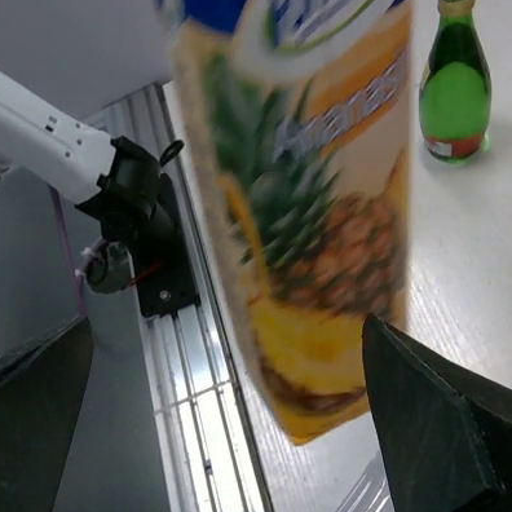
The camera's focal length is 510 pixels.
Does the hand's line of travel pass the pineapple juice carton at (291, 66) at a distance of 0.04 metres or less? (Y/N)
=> N
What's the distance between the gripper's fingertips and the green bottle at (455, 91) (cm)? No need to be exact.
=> roughly 42 centimetres
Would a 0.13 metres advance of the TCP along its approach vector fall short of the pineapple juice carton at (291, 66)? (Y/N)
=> N
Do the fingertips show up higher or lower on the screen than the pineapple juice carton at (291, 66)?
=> lower
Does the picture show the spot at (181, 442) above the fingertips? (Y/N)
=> N
